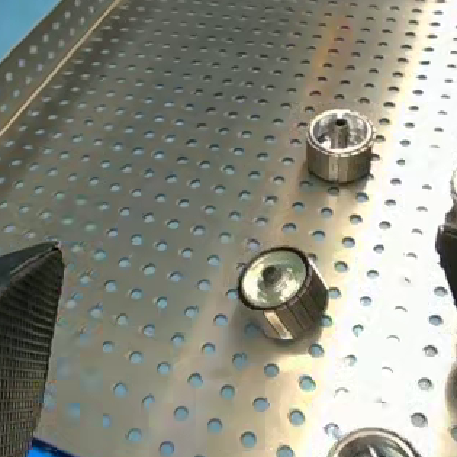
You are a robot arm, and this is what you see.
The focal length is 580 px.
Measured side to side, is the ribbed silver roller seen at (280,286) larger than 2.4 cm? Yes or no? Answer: Yes.
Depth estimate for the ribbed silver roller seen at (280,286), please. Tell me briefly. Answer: The camera sees the ribbed silver roller seen at (280,286) at a depth of 26.7 cm.
